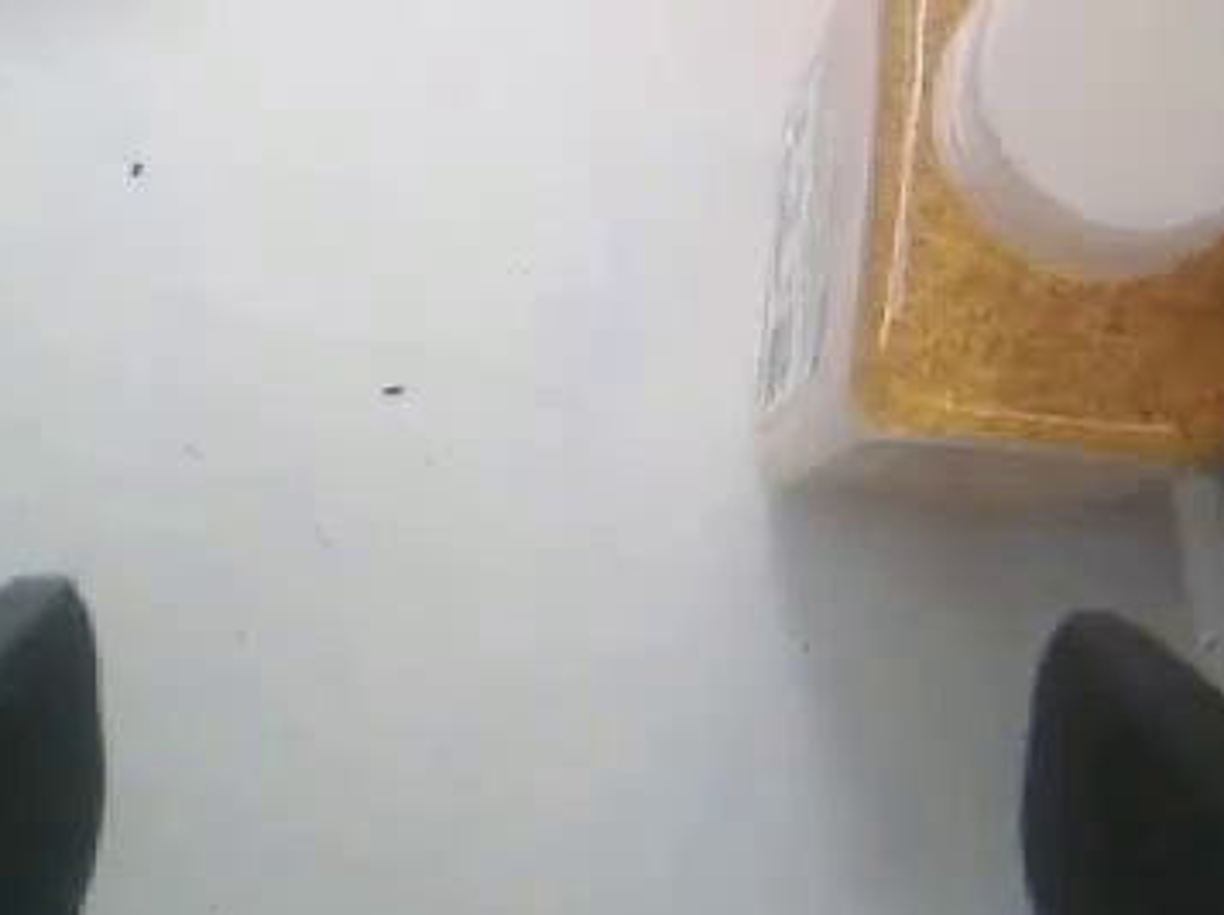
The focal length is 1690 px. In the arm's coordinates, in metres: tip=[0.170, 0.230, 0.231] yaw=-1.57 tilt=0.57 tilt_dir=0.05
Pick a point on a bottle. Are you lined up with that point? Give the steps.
Bottle: pixel (1037, 179)
Going straight down, the gripper lands at: (591, 701)
Error right in the picture ≈ 0.054 m
Error up in the picture ≈ 0.066 m
Picture right, in the arm's axes = (cos(yaw), sin(yaw)) = (cos(-1.57), sin(-1.57)) = (0.001, -1.000)
Picture up, in the arm's axes = (-sin(yaw), cos(yaw)) = (1.000, 0.001)
Move = error right × picture right + error up × picture up = 0.054 × (0.001, -1.000) + 0.066 × (1.000, 0.001) = (0.066, -0.054) m
Goal = tip + move = (0.170, 0.230) + (0.066, -0.054) = (0.236, 0.176) m
Distance to move = √(0.066² + (-0.054)²) = 0.085 m
Lined up (within 0.02 m)? 0.085 ≥ 0.02, so no
